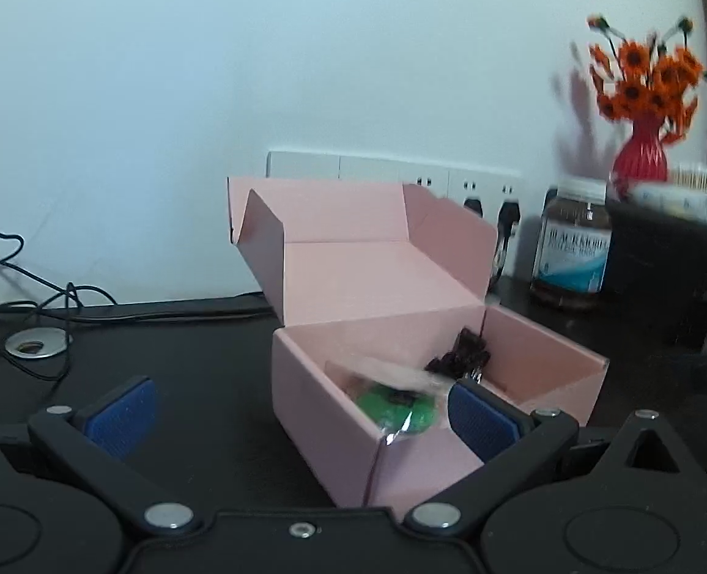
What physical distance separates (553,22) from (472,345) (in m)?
0.657

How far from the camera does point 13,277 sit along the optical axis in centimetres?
37.0

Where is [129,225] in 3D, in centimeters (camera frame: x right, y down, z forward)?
(-22.7, -6.2, 42.3)

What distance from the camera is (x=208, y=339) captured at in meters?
0.375

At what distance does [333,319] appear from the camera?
28.5 cm

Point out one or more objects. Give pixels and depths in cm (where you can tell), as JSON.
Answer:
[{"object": "black desk", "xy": [191, 364], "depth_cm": 32.8}, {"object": "pink box", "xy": [430, 371]}]

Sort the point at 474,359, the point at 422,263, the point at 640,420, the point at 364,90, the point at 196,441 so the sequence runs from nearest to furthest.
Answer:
the point at 640,420 < the point at 196,441 < the point at 474,359 < the point at 422,263 < the point at 364,90

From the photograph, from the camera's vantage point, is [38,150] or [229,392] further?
[38,150]

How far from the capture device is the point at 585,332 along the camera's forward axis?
47.6 centimetres

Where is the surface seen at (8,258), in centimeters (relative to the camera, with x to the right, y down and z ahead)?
(-34.0, -2.7, 36.0)

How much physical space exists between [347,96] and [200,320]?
307 mm

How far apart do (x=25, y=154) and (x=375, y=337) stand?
1.217ft

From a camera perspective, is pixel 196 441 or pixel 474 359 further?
pixel 474 359

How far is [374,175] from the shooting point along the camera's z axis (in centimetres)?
54.5

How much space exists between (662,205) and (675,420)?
1.188ft

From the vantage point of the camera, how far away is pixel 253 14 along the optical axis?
0.426 m

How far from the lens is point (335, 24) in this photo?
1.560 feet

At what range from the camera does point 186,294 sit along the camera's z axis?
471mm
